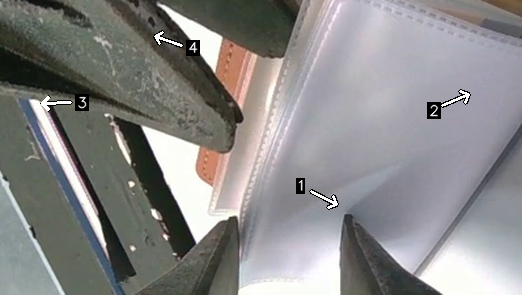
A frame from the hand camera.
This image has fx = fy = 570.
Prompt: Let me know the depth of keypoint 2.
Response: 0.115m

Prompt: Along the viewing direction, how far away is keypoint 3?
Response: 0.282m

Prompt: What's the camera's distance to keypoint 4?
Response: 0.102m

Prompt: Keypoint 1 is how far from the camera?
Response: 0.137m

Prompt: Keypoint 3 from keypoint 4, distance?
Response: 0.199m

